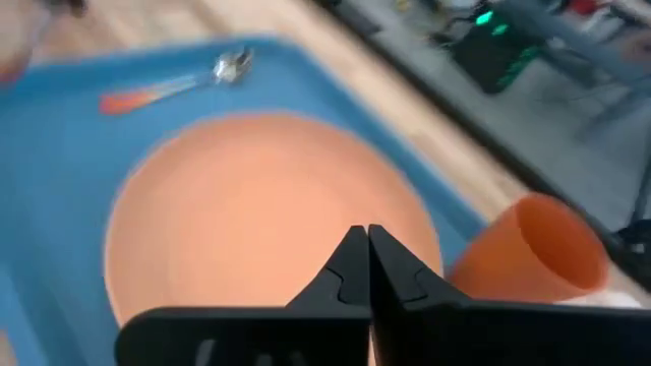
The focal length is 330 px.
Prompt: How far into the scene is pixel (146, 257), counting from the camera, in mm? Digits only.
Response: 217

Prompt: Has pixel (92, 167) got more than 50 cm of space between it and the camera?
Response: Nope

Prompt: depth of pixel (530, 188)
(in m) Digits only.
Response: 0.378

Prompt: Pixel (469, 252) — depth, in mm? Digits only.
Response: 268

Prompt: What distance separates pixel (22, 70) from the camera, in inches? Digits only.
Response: 10.3

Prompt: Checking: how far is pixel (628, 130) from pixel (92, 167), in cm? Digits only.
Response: 288.1

